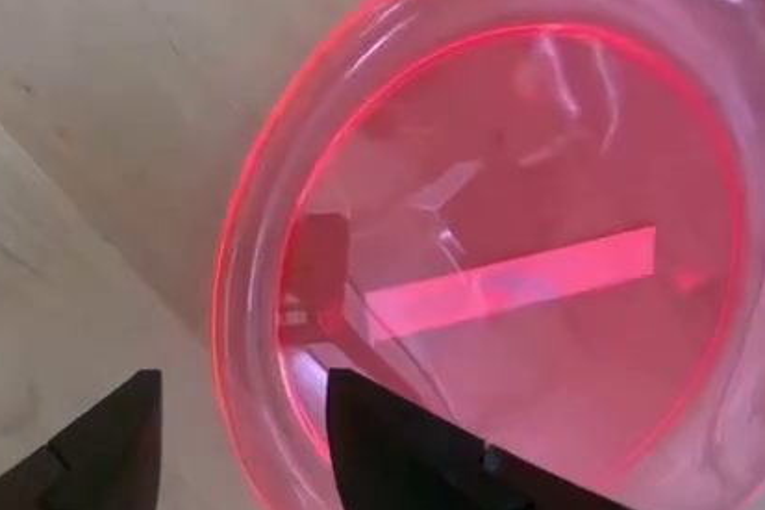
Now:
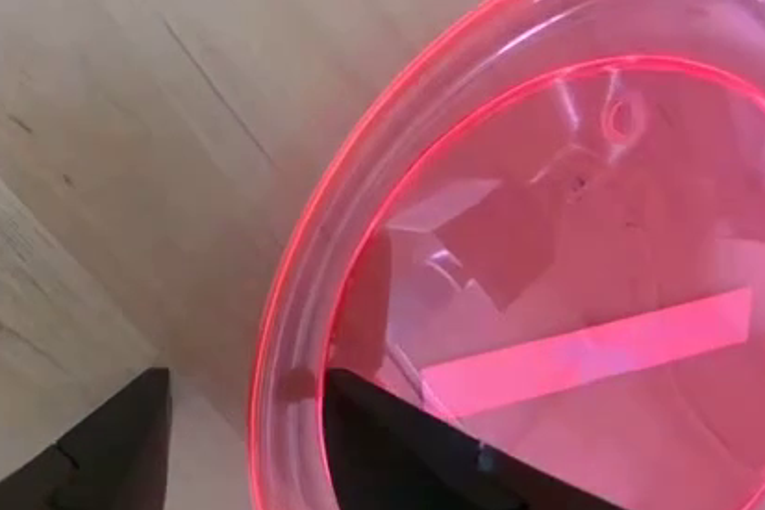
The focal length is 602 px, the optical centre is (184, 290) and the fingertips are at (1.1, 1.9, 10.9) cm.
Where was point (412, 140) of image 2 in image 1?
[341, 95]
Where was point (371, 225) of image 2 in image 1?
[311, 171]
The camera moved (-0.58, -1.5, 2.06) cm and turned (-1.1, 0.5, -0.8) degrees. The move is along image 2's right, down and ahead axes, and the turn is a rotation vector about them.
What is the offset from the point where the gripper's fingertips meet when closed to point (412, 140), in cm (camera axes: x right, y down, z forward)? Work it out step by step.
Same point in image 1: (341, 95)
Lens distortion: small
Without the rotation = (341, 95) rotated by (1.1, -0.5, 0.8) degrees = (339, 85)
Disparity in x = 339 - 412 = -73 px
Pixels from centre = 339 - 184 = 155 px
Depth = (focal length * move right - pixels from centre * move ahead) / disparity = (602 * (-0.58) - 155 * 2.06) / (-73) = (-349.16 - 319.3) / (-73) = -668.46 / (-73) = 9.2 cm
Right of the camera = (x - centre x) * depth / focal length = (412 - 184) * 9.2 / 602 = 3.5 cm
Down from the camera = (y - centre y) * depth / focal length = (140 - 290) * 9.2 / 602 = -2.3 cm
Offset = (right, down, depth) - fingertips = (3.5, -2.3, 9.2) - (1.1, 1.9, 10.9) = (2.4, -4.2, -1.7) cm
Would closing now pinch that exact spot? no
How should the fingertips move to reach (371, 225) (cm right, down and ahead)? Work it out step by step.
Same point in image 1: (311, 171)
Lens distortion: small
Without the rotation = (311, 171) rotated by (1.1, -0.5, 0.8) degrees = (308, 161)
Disparity in y = 161 - 225 = -64 px
Pixels from centre = 161 - 290 = -129 px
Depth = (focal length * move down - pixels from centre * move ahead) / disparity = (602 * (-1.5) - (-129) * 2.06) / (-64) = (-903 - (-265.74)) / (-64) = -637.26 / (-64) = 10.0 cm
Right of the camera = (x - centre x) * depth / focal length = (371 - 184) * 10.0 / 602 = 3.1 cm
Down from the camera = (y - centre y) * depth / focal length = (225 - 290) * 10.0 / 602 = -1.1 cm
Offset = (right, down, depth) - fingertips = (3.1, -1.1, 10.0) - (1.1, 1.9, 10.9) = (2.0, -3.0, -0.9) cm
Would closing now pinch that exact spot? no
